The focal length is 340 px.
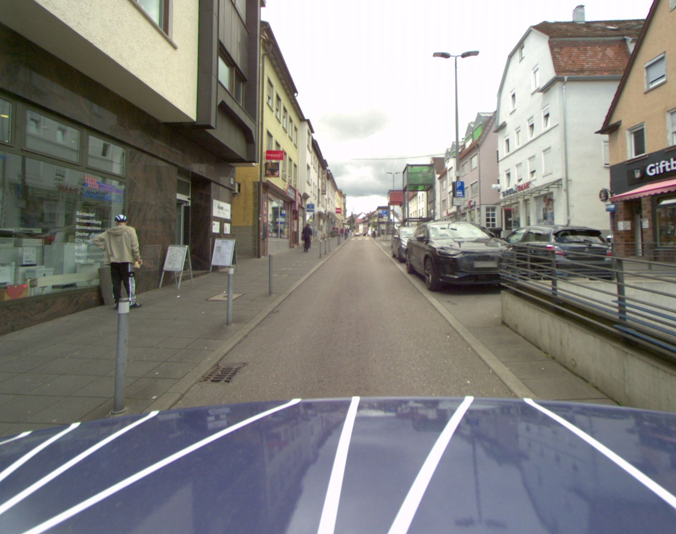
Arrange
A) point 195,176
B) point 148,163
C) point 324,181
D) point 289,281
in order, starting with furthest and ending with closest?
1. point 324,181
2. point 289,281
3. point 195,176
4. point 148,163

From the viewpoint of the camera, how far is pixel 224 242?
1192 centimetres

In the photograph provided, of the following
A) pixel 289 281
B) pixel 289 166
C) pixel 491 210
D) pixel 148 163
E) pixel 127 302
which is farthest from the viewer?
pixel 491 210

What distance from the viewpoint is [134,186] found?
23.5ft

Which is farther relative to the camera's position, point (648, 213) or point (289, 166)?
point (289, 166)

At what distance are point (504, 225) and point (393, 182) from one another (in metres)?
15.7

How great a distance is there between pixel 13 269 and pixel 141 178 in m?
2.62

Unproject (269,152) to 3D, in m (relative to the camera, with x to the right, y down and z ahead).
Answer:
(-3.52, -5.93, 16.97)

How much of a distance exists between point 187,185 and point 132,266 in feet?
16.7

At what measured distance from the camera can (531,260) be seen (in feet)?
15.1

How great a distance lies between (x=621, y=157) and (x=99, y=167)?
20252 mm

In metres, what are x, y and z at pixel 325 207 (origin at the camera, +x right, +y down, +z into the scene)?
(-1.59, -7.78, 42.95)

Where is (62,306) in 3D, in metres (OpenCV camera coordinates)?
(-4.37, 0.60, 5.72)

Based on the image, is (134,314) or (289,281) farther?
(289,281)

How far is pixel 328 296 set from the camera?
8.31 metres

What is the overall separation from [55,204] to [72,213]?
0.58 metres

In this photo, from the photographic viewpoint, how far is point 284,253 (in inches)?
777

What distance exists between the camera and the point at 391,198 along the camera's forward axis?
119 feet

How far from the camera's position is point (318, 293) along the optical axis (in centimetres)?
884

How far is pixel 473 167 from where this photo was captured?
3547cm

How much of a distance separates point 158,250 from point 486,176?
32.7 metres

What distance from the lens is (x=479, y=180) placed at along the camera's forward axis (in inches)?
1330

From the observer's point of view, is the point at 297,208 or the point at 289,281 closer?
the point at 289,281
